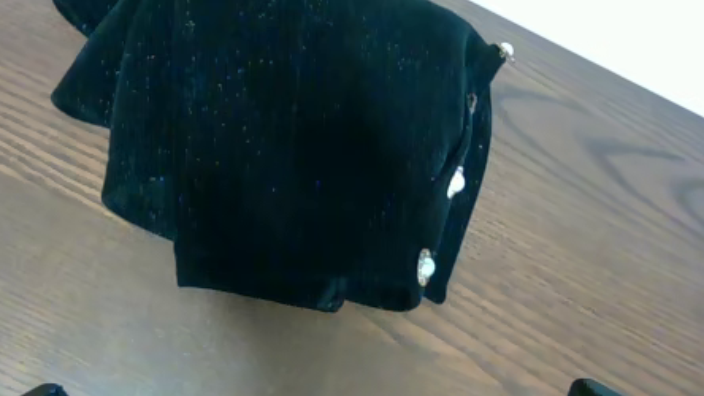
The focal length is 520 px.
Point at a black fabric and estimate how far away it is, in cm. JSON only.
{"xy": [278, 79], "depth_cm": 36.3}
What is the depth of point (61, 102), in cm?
37.0
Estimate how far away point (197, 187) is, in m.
0.330
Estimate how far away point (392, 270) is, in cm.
32.3
